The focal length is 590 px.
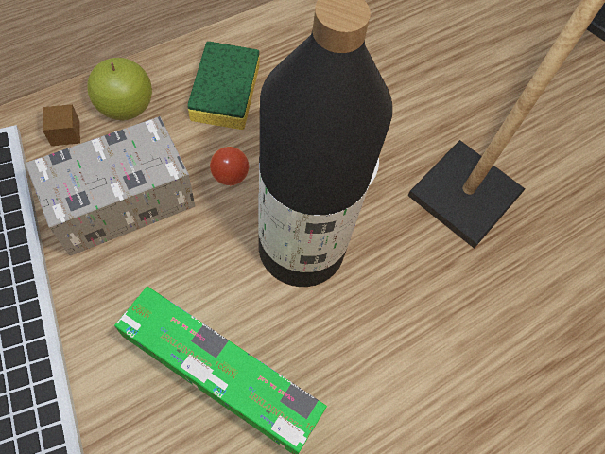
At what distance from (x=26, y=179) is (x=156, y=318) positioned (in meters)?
0.210

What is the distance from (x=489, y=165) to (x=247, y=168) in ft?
0.788

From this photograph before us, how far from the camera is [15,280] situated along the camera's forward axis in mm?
540

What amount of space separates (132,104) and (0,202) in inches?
6.30

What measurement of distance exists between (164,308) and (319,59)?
0.282 metres

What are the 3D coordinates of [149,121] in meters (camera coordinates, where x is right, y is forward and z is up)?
(-0.147, 0.568, 0.102)

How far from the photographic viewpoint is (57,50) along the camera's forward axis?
150.7 centimetres

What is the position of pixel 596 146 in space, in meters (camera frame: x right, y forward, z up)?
(0.342, 0.676, 0.094)

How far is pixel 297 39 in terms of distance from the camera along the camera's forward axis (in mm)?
713

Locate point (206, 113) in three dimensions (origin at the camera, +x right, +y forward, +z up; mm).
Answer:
(-103, 631, 121)

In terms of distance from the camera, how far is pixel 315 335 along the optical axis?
21.82 inches

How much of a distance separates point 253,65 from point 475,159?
26.6cm

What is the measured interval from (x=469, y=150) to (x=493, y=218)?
84 mm

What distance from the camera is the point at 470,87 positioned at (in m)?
0.700

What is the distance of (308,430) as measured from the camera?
0.481 metres

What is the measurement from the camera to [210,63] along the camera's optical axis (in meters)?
0.651

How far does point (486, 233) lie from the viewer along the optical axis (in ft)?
1.967

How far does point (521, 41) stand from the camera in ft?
2.426
